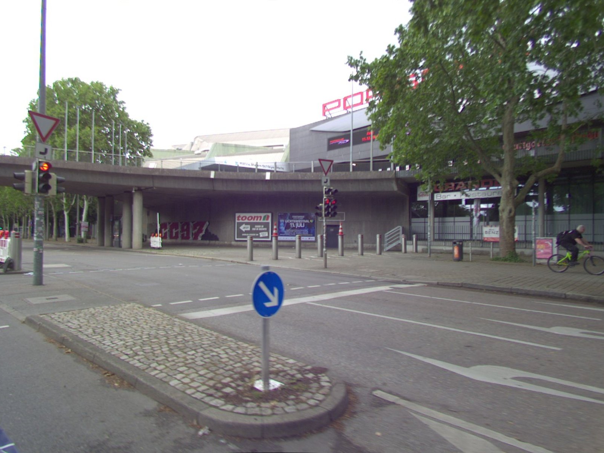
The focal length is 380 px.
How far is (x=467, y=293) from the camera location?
10.2 m

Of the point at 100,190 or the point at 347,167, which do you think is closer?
the point at 347,167

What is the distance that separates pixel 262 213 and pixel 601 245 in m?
24.7

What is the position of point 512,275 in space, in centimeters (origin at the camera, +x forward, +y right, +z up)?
(1356, 724, -164)

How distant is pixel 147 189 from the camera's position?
3212cm

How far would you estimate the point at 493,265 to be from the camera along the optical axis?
17.4 meters

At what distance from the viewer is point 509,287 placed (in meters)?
11.1

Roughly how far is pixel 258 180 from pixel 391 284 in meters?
21.4

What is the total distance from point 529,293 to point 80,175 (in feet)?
99.1

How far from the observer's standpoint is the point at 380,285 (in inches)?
465

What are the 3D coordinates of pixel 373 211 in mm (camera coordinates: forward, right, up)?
(34615, 6433, 1342)

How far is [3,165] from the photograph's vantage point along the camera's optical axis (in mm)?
26263

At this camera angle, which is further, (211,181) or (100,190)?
(100,190)

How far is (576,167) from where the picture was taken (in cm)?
2456

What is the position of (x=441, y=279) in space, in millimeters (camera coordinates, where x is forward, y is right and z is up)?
(12875, 4613, -1701)

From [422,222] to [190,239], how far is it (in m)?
24.8

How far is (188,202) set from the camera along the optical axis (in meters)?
42.9

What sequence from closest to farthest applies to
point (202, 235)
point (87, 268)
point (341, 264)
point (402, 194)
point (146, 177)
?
1. point (87, 268)
2. point (341, 264)
3. point (146, 177)
4. point (402, 194)
5. point (202, 235)

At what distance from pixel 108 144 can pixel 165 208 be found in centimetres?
1102

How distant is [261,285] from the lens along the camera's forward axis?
10695 millimetres

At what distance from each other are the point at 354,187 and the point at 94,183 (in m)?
21.1

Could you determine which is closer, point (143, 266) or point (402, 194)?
point (143, 266)

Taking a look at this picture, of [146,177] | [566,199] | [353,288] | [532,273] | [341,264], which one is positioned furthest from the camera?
[146,177]
